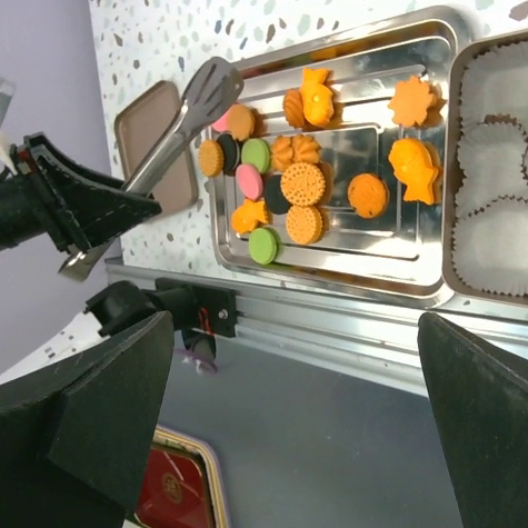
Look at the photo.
### For someone being photographed and looking back at this camera, is the red tin located at (169, 487) on their left or right?
right

### Would someone who claims the red tin located at (169, 487) lies right of the image centre be mistaken?
yes

